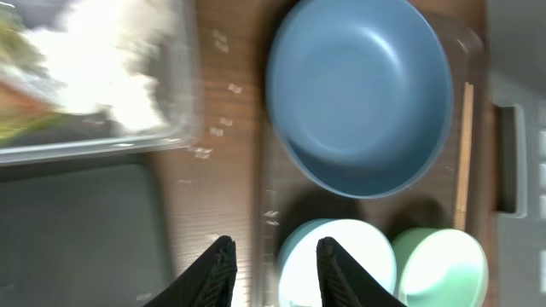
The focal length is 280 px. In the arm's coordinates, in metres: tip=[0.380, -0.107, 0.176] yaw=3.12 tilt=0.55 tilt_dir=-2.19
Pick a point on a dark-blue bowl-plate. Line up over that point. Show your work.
Dark-blue bowl-plate: at (359, 85)
Spot straight below the gripper: (211, 187)
Offset right in the image ≈ 0.160 m
Offset up in the image ≈ 0.110 m
Image right, in the arm's axes = (cos(yaw), sin(yaw)) = (cos(3.12), sin(3.12)) = (-1.000, 0.022)
Image up, in the arm's axes = (-sin(yaw), cos(yaw)) = (-0.022, -1.000)
Move = offset right × image right + offset up × image up = 0.160 × (-1.000, 0.022) + 0.110 × (-0.022, -1.000) = (-0.162, -0.106) m
New position = tip + move = (0.380, -0.107) + (-0.162, -0.106) = (0.218, -0.213) m
Length of the move = √((-0.162)² + (-0.106)²) = 0.194 m
Already lined up (within 0.02 m)? 0.194 ≥ 0.02, so no
